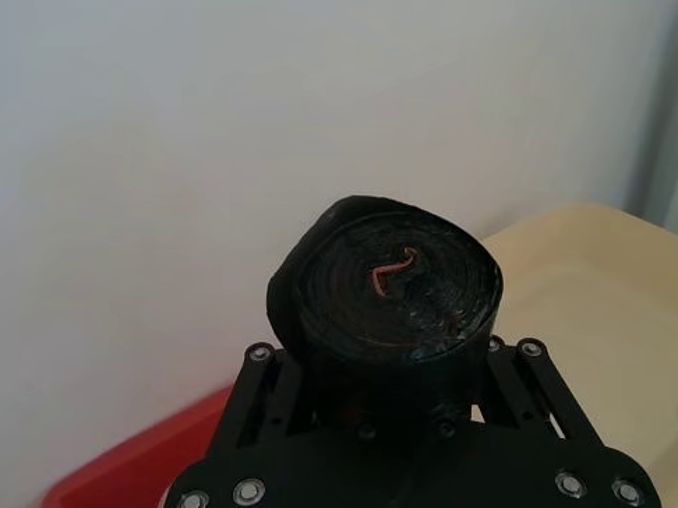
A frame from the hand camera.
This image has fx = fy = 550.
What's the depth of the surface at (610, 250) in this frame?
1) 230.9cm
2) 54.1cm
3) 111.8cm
2
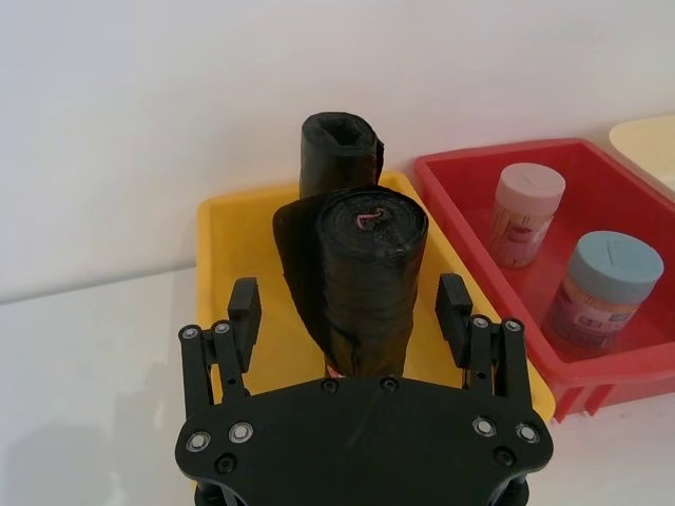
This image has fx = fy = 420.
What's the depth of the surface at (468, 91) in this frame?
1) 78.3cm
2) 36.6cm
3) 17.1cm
2
